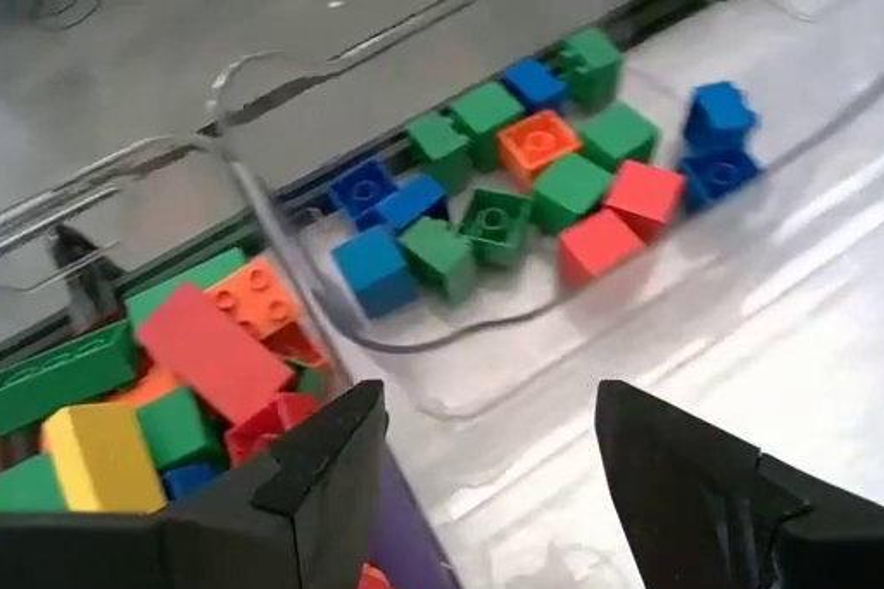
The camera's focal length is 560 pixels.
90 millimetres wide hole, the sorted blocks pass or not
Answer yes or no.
yes

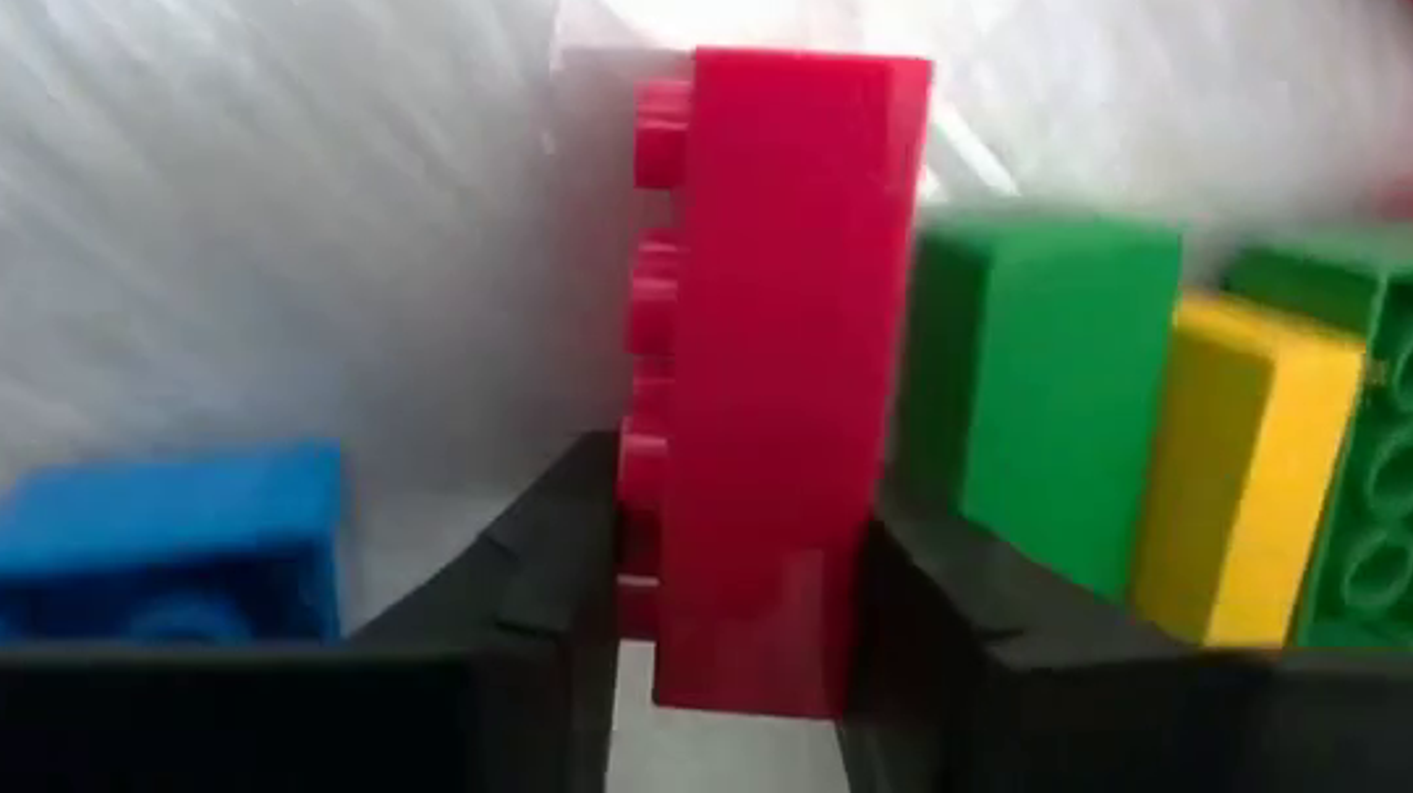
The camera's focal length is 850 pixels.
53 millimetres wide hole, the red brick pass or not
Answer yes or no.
yes

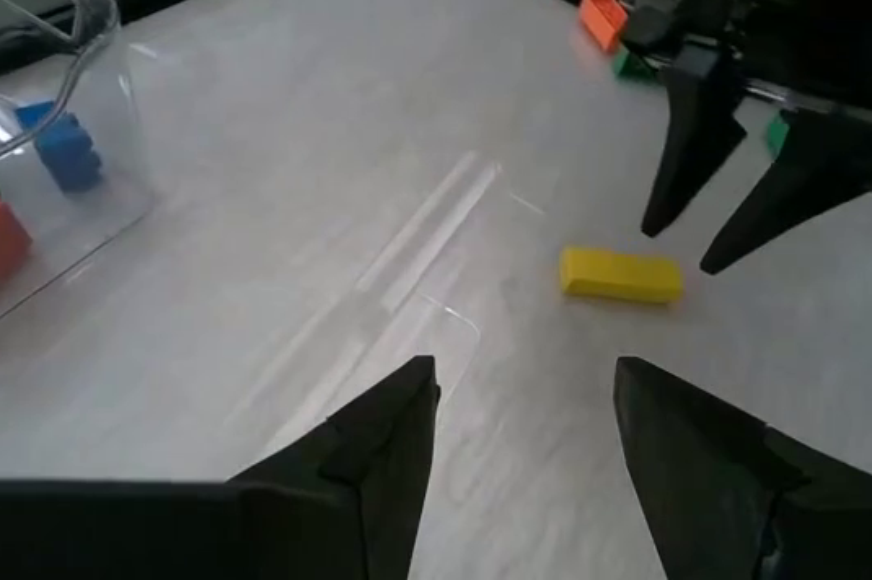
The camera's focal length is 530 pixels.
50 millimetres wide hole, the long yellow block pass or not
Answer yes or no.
yes

